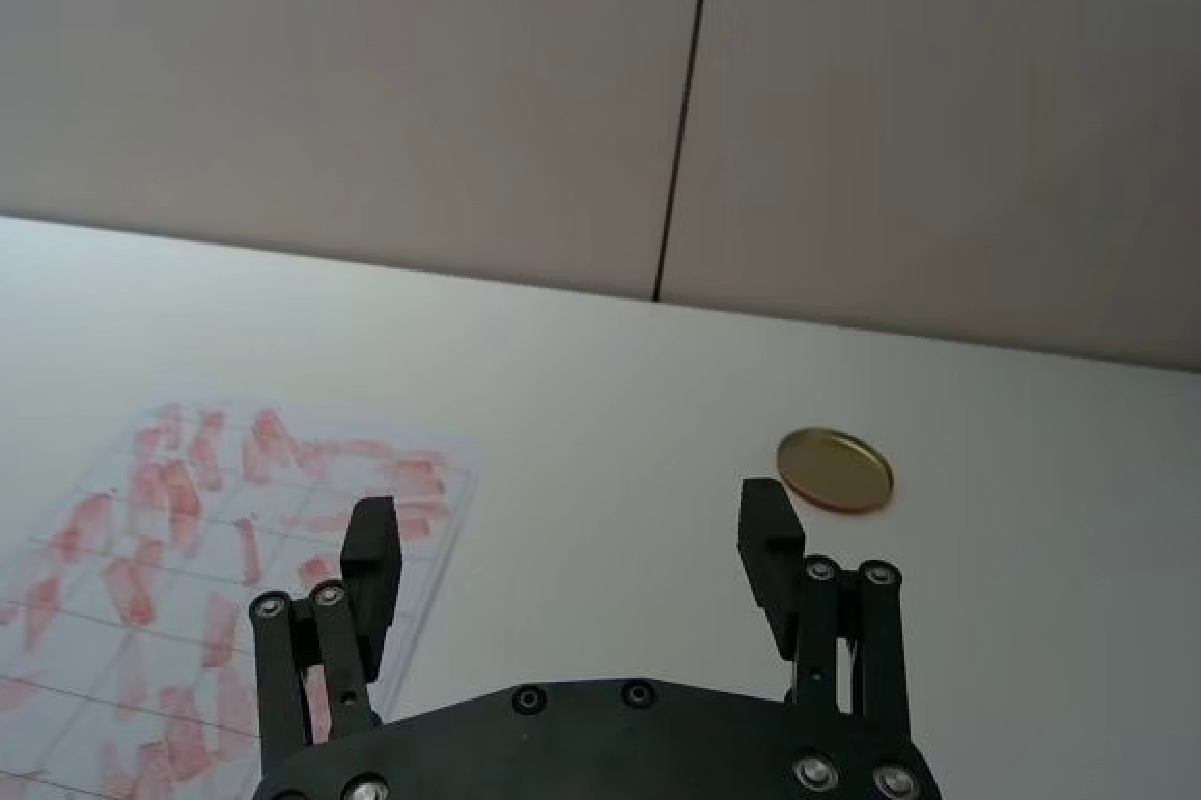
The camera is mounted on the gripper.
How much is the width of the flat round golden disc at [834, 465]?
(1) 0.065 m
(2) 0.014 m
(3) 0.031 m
1
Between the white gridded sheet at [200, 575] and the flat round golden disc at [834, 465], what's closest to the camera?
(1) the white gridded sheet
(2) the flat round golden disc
1
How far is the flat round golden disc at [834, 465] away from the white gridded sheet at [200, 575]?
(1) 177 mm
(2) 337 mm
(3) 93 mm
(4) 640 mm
2
